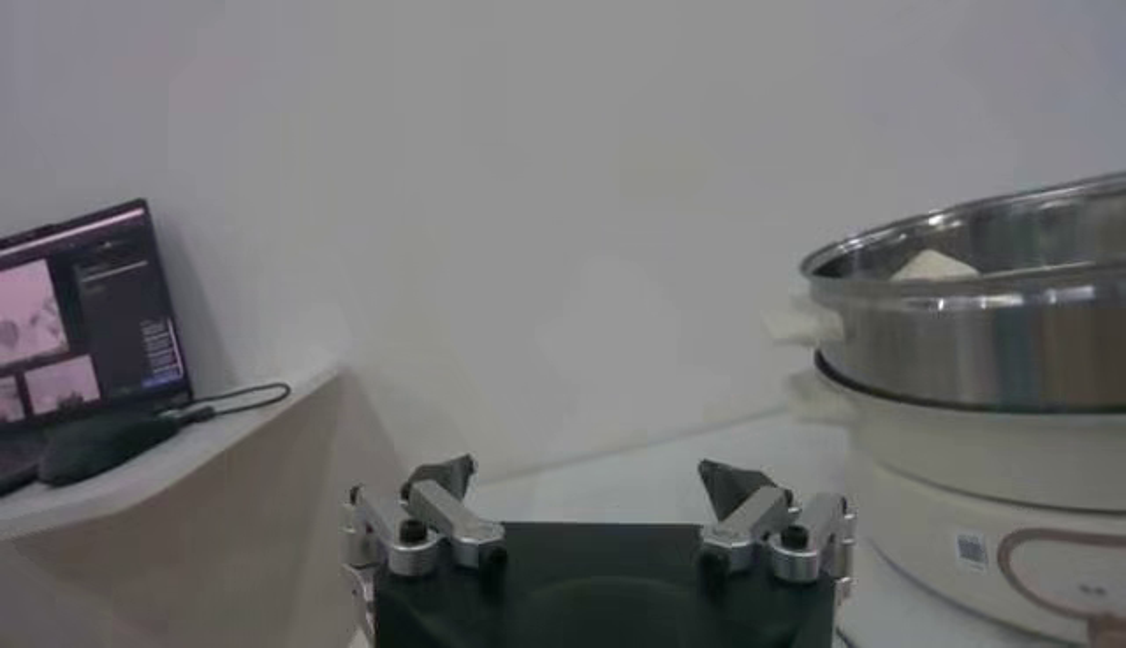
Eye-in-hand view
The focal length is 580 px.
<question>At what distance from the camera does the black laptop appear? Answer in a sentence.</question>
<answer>In camera coordinates, the black laptop has a depth of 72.3 centimetres.</answer>
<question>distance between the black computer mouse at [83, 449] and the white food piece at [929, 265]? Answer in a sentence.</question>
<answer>Measured point to point, the black computer mouse at [83, 449] and the white food piece at [929, 265] are 71.1 centimetres apart.</answer>
